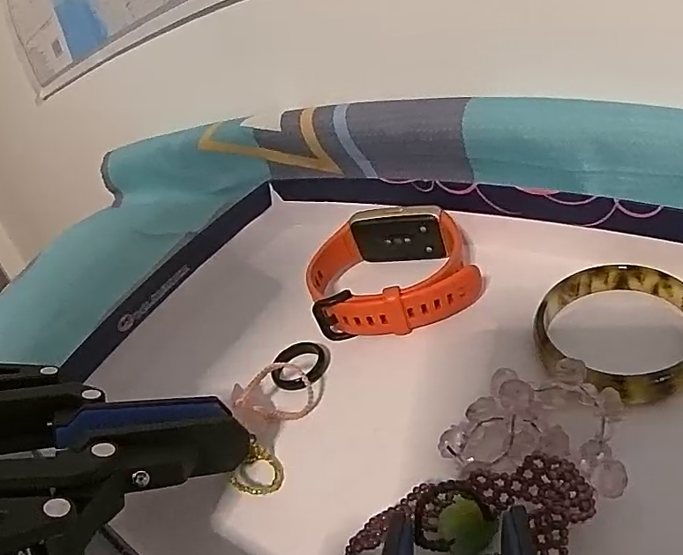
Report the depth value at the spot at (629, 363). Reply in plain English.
Judging by eye, the spot at (629, 363) is 6.0in from the camera.

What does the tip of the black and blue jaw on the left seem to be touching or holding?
It seems to be touching or holding a small gold-coloured ring.

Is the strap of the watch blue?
No, it's orange.

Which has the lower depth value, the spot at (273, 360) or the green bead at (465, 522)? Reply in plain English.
For the spot at (273, 360) versus the green bead at (465, 522), closer to the camera is the green bead at (465, 522).

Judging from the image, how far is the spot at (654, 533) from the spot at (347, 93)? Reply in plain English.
The spot at (654, 533) and the spot at (347, 93) are 12.1in apart.

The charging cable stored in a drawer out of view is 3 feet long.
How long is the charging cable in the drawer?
The charging cable is 3 feet long.

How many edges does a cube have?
Twelve edges.

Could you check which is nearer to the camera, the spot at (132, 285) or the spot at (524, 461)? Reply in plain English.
Looking at the spot at (132, 285) and the spot at (524, 461), what sits nearer the lens is the spot at (524, 461).

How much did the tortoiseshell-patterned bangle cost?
Can't tell from the photo.

